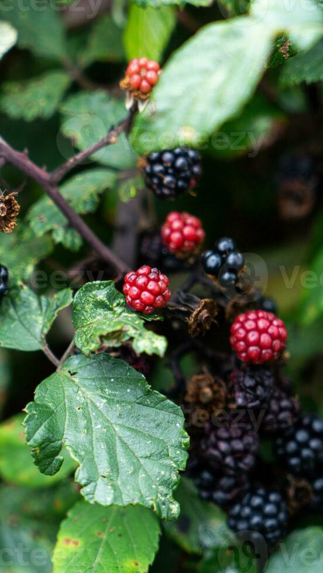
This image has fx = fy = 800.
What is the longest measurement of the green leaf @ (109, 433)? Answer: 5.0 cm
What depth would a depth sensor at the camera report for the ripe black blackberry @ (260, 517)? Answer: 24.5 cm
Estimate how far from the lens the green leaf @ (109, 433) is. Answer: 21.8 cm
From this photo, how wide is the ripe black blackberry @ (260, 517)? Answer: 1.9 cm
